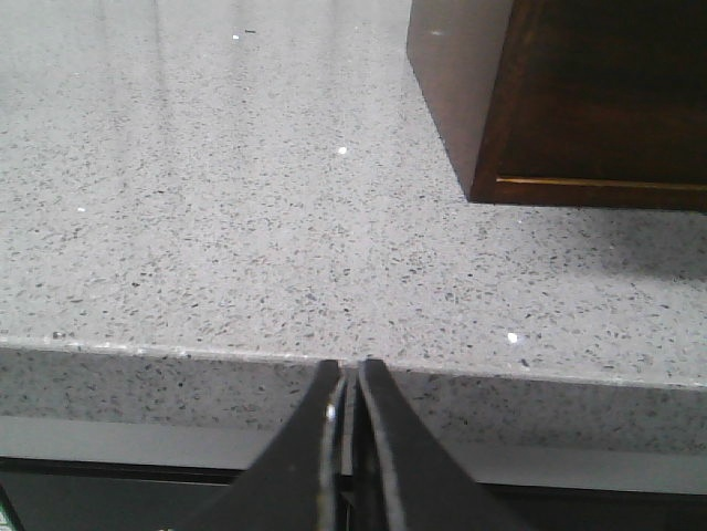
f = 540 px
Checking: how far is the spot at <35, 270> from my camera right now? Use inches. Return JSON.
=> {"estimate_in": 8.3}
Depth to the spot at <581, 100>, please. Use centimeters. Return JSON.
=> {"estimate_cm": 24.5}
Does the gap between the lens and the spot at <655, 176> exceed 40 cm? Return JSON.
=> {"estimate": false}
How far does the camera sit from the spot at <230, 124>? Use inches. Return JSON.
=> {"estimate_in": 13.0}
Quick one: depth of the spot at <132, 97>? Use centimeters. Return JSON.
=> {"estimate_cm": 35.5}
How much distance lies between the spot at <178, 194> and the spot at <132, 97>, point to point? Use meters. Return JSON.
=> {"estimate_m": 0.130}
